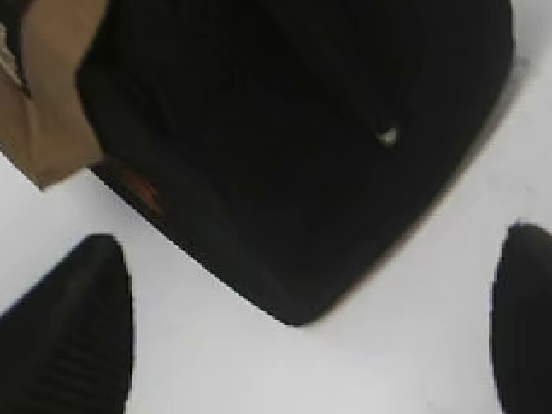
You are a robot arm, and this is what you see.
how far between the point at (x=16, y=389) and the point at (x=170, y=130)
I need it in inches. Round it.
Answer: 7 in
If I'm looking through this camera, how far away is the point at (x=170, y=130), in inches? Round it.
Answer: 10 in
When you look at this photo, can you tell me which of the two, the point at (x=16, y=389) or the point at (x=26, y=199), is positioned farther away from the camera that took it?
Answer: the point at (x=26, y=199)
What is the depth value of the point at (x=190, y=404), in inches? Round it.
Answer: 15 in
